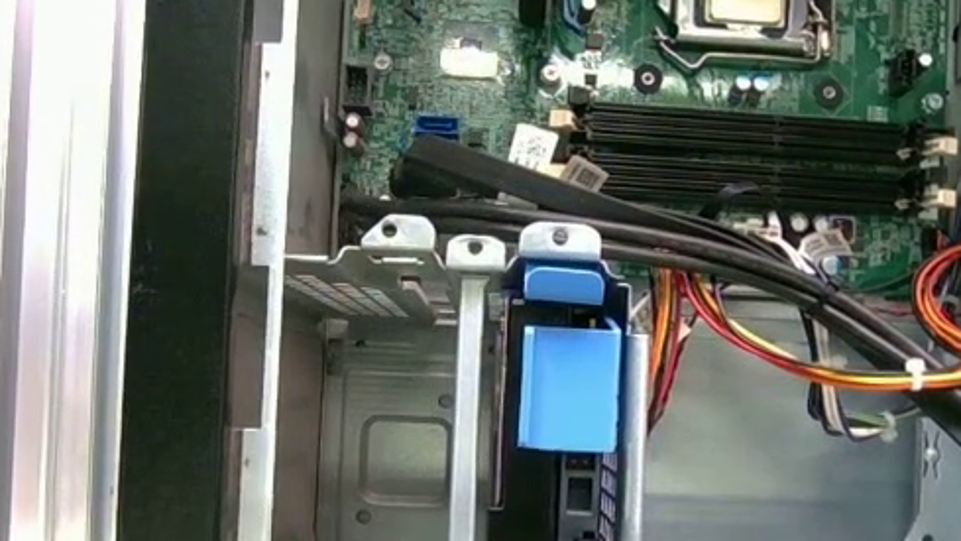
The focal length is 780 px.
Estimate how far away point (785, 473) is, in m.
0.329
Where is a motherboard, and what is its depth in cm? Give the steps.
Location: (698, 48)
Edge pixels: (346, 70), (945, 92)
Apparent size = √((945 − 346)² + (92 − 70)²) = 599 px
Physical size ≈ 24.4 cm
Distance = focal length × physical size / apparent size = 780 × 24.4 / 599 = 31.8 cm
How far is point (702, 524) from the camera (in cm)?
32.5
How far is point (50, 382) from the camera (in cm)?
31.5
